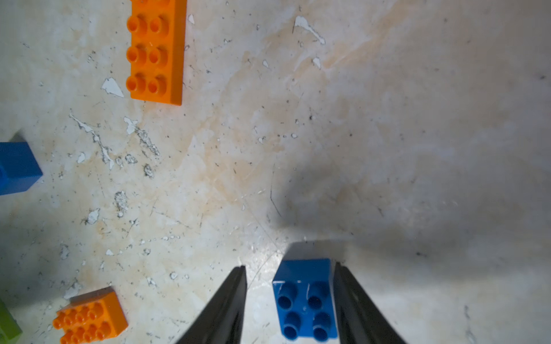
[request] If image x increased to the left instead, would the x of the orange brick near (155, 24) minus the x of the square blue brick near (303, 277) be positive or negative?
[A] positive
[B] negative
[reply] [A] positive
[request] With a horizontal ruler's zero at the left edge of the photo, which has the larger reading, the square blue brick near (303, 277) or the orange brick near (155, 24)?
[A] the orange brick
[B] the square blue brick
[reply] [B] the square blue brick
[request] Picture a shutter sliding up over the image from the bottom. Which gets covered first: the square blue brick near (303, 277) or the orange brick near (155, 24)?
[A] the orange brick
[B] the square blue brick
[reply] [B] the square blue brick
